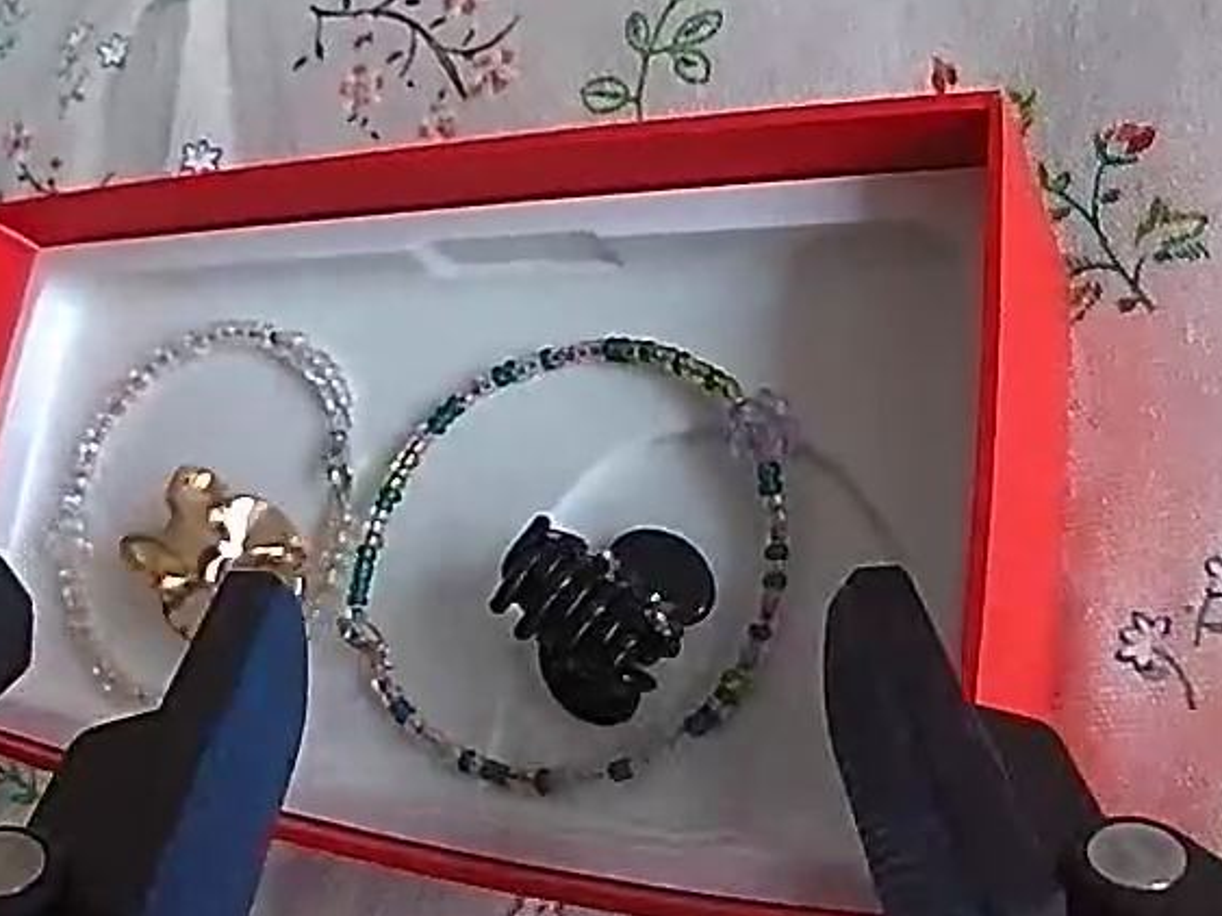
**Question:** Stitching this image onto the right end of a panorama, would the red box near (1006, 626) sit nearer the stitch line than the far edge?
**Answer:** no

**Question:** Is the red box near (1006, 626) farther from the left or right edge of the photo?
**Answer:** left

